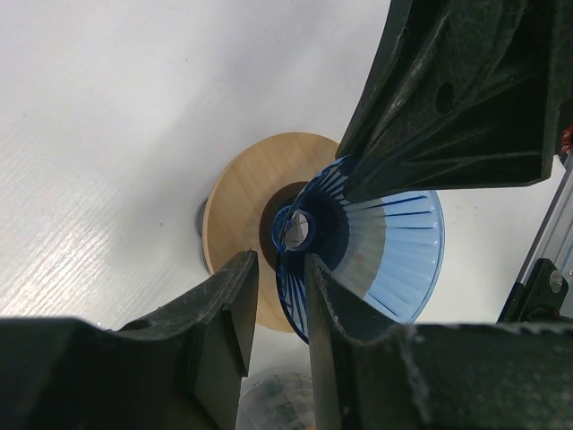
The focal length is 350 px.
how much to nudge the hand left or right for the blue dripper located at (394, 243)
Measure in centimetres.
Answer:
6.0 centimetres to the right
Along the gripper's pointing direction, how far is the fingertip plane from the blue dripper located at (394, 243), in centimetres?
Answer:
2.8 centimetres
